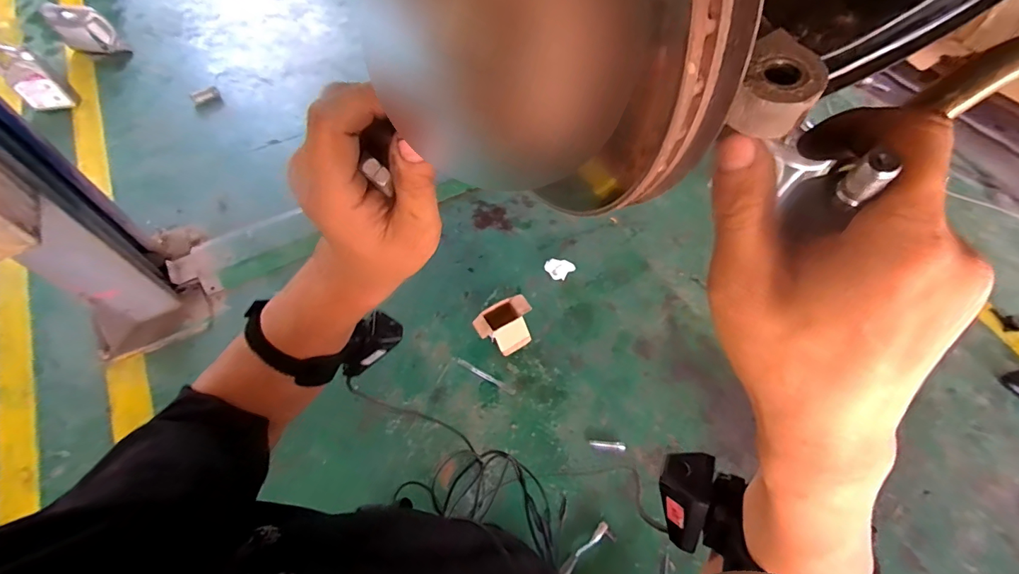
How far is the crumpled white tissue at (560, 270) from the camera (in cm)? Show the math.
Endpoints: (543, 268), (576, 268)
Actual size: about 13.5 cm
Size in the image = 576 - 543 = 33 px
Focal length: about 440 px
Depth = focal length * actual size / size in the image = 440 * 13.5 / 33 = 180.0 cm
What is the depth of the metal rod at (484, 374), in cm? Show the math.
Endpoints: (454, 359), (515, 394)
Actual size: about 25.8 cm
Size in the image = sqrt((515 - 454)^2 + (394 - 359)^2) = 70 px
Depth = focal length * actual size / size in the image = 440 * 25.8 / 70 = 162.2 cm
